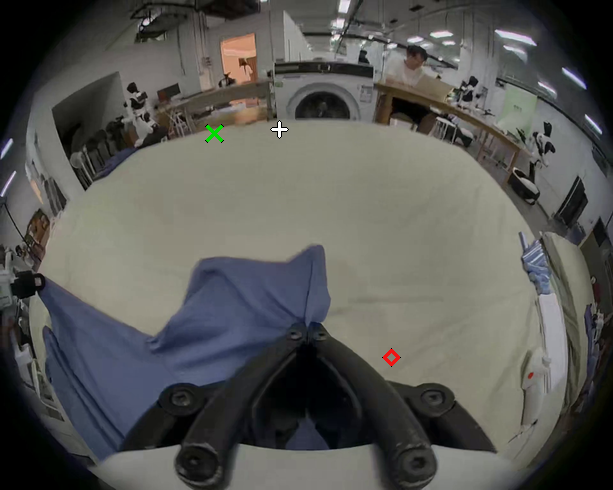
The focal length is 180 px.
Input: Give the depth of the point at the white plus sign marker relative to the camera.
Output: The camera is 52.2 centimetres from the point at the white plus sign marker.
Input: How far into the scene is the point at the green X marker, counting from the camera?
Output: 57.2 centimetres or so.
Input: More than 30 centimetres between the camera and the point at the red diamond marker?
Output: nope
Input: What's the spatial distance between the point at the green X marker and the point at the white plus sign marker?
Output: Around 28.8 centimetres, point to point.
